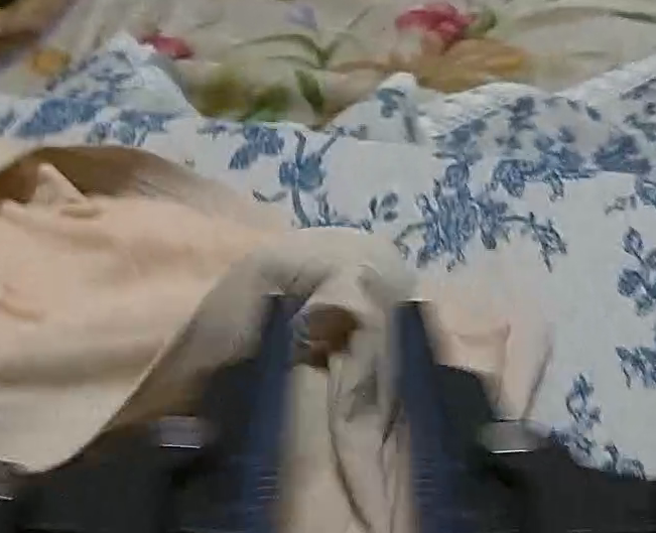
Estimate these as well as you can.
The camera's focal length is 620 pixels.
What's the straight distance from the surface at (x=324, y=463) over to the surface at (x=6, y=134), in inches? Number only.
9.6
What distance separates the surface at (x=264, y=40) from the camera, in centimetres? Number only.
73.4
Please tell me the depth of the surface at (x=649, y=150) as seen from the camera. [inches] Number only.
19.8
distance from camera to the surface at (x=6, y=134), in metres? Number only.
0.279
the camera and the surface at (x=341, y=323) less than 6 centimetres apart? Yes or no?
No.
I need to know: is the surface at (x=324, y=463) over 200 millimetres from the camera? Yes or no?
No.
